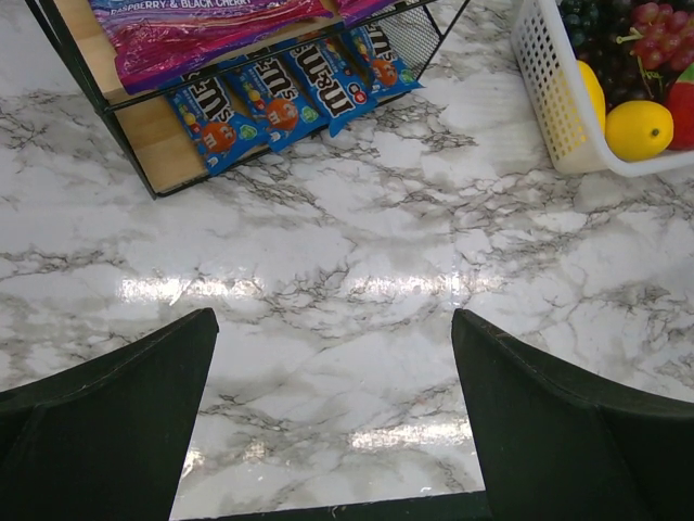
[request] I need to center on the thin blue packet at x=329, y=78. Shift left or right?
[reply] Relative to my fingers, the thin blue packet at x=329, y=78 is on my left.
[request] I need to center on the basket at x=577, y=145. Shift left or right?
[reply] Relative to my fingers, the basket at x=577, y=145 is on my right.
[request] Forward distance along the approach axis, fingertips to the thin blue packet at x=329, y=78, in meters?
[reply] To be level with the thin blue packet at x=329, y=78, the gripper must still advance 0.335 m.
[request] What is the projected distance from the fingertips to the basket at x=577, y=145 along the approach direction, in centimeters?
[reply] To be level with the basket at x=577, y=145, the gripper must still advance 30.4 cm.
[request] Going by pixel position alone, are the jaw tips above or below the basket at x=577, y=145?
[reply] The jaw tips appear below the basket at x=577, y=145 in the image.
